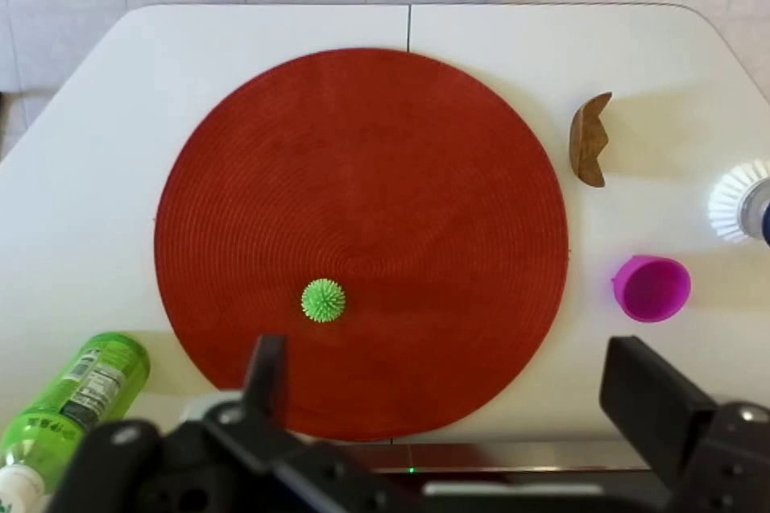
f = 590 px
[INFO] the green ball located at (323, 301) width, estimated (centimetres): 4
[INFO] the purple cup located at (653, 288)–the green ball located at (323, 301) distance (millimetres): 293
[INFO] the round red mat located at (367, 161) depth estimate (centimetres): 51
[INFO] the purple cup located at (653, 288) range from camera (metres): 0.52
